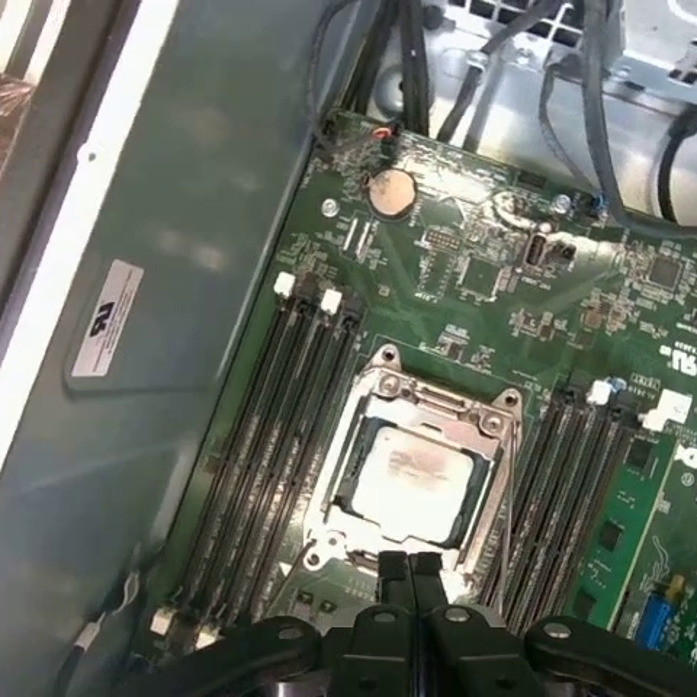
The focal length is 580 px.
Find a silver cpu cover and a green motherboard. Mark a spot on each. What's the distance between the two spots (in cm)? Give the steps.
Silver cpu cover: at (418, 461), depth ≈ 23.9 cm
Green motherboard: at (655, 369), depth ≈ 24.6 cm
Offset across the image ≈ 10.9 cm
Depth offset = 24.6 − 23.9 = 0.7 cm
Total distance = √(offset across the image² + depth offset²) = √(10.9² + 0.7²) = 10.9 cm
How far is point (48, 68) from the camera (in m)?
0.103
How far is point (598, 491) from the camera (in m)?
0.239
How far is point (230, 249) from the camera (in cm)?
20.7
